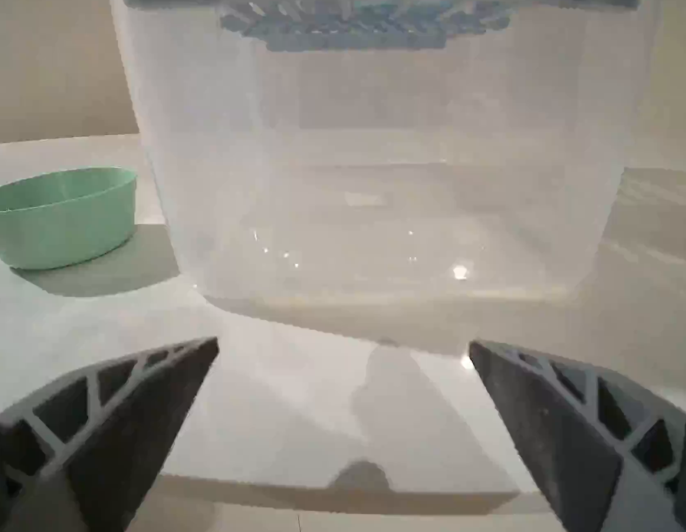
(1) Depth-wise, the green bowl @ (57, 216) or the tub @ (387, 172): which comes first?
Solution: The tub is closest.
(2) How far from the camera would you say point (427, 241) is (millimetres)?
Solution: Close to 197 millimetres.
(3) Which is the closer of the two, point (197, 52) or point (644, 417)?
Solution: The nearer one is point (644, 417).
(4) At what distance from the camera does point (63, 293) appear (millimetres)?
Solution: The camera is 224 millimetres from point (63, 293).
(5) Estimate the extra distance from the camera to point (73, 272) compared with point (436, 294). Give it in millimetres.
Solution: By about 34 millimetres.
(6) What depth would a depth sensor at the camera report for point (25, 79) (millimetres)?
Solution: Looks like 1078 millimetres.
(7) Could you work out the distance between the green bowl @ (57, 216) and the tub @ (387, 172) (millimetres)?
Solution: It's about 203 millimetres.
